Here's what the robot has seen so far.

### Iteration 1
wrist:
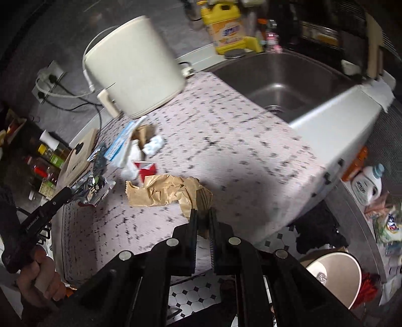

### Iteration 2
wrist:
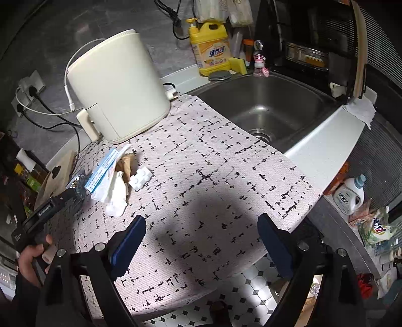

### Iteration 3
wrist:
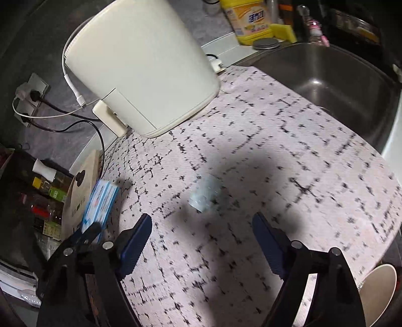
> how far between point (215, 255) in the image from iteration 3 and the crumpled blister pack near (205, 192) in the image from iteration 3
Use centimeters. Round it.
8
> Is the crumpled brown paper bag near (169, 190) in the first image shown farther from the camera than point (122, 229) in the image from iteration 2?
no
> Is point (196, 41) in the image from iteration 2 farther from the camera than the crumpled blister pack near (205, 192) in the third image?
yes
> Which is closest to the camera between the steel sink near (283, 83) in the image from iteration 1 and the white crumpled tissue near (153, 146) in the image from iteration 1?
white crumpled tissue
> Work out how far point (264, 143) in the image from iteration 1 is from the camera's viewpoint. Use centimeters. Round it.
21
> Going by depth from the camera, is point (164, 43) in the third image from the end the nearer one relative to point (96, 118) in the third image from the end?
yes
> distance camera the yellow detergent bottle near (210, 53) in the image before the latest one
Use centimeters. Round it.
43
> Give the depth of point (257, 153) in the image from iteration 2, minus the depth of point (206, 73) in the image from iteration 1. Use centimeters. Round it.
-14
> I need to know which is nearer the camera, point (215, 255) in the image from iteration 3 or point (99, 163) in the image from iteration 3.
point (215, 255) in the image from iteration 3
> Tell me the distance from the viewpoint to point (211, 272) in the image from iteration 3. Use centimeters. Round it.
14
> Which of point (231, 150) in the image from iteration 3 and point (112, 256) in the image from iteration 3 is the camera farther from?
point (231, 150) in the image from iteration 3
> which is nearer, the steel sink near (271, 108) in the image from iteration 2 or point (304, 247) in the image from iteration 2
point (304, 247) in the image from iteration 2
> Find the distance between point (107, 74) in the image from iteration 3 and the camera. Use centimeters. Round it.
16
